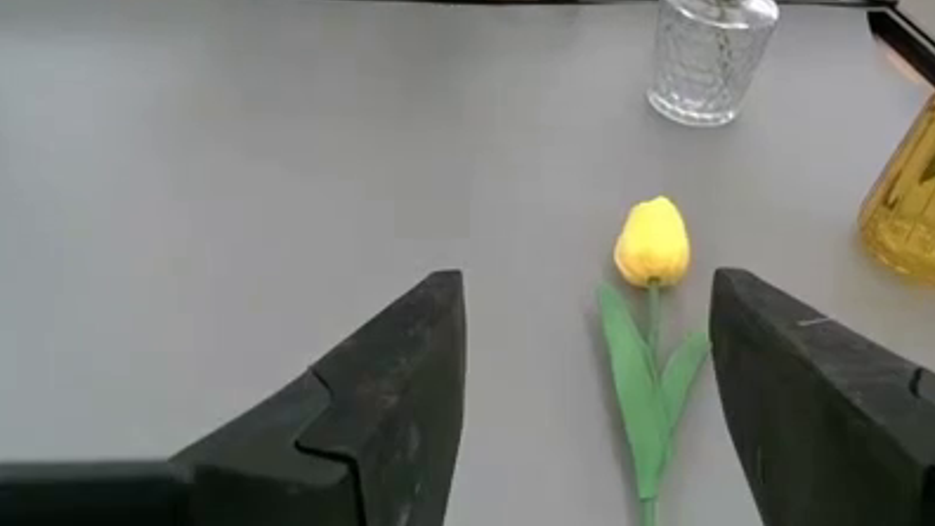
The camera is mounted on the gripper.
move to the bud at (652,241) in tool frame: 2 inches right, 4 inches down and 9 inches forward
